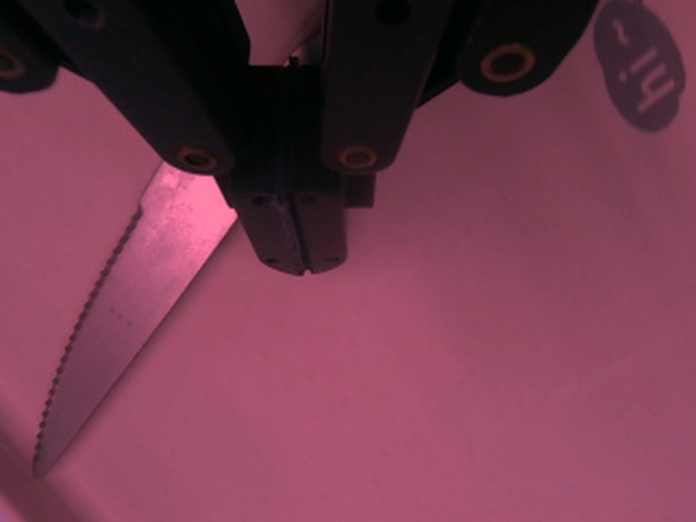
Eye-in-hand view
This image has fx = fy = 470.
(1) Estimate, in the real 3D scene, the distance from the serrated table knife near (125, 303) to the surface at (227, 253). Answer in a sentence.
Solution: The 3D distance between the serrated table knife near (125, 303) and the surface at (227, 253) comes to 3 cm.
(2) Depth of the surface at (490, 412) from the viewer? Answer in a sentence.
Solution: In this image, the depth of the surface at (490, 412) is roughly 12 cm.
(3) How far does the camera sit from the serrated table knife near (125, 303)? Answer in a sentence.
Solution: The estimated depth of the serrated table knife near (125, 303) from the camera is 11 cm.
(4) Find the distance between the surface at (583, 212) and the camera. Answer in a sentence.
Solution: The camera is separated from the surface at (583, 212) by 11 cm.
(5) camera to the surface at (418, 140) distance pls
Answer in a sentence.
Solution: From where the picture was taken, the surface at (418, 140) is about 11 cm away.
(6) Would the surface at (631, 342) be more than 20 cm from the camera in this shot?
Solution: no
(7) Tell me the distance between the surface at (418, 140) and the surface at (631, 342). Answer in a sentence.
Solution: The straight-line distance between the surface at (418, 140) and the surface at (631, 342) is 8 cm.
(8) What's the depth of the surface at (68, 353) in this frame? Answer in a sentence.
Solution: From the lens, the surface at (68, 353) is about 12 cm away.
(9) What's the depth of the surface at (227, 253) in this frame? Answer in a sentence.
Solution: The z-distance from the camera to the surface at (227, 253) is 11 cm.
